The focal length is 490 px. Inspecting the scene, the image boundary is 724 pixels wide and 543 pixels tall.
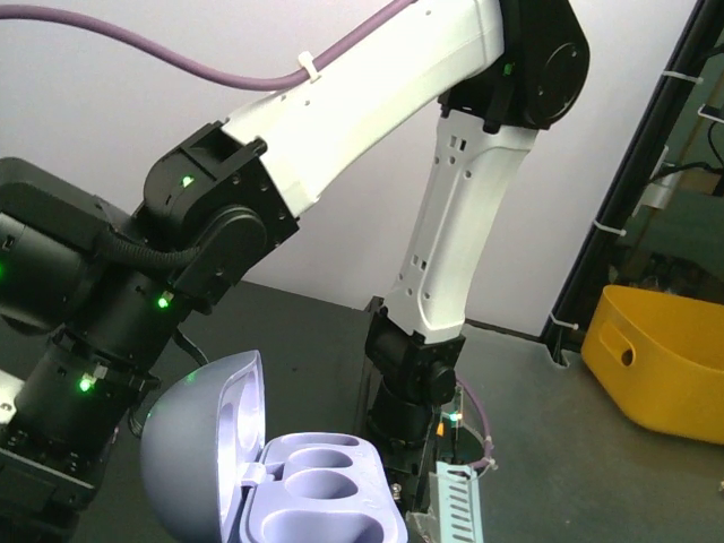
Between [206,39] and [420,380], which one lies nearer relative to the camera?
[420,380]

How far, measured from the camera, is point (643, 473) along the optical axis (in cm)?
59.7

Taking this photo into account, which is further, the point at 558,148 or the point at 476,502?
the point at 558,148

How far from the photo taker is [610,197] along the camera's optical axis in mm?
728

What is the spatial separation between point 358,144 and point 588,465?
1.605 feet

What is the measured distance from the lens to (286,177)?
27.3 cm

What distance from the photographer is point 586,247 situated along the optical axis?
2.505ft

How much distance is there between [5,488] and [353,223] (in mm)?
615

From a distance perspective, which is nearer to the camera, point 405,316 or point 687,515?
point 405,316

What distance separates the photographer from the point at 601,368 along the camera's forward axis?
0.74 m

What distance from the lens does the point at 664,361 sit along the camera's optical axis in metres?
0.63

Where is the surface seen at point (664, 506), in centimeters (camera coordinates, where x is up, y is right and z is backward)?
(-25.5, 32.6, -55.6)

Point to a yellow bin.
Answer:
(707, 362)

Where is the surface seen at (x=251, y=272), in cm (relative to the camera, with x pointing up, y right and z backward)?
(-0.1, -19.2, -83.8)

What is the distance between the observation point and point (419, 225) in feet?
1.43

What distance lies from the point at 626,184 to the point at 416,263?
425mm

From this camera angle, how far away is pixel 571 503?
20.65 inches

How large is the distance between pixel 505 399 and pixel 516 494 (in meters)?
0.16
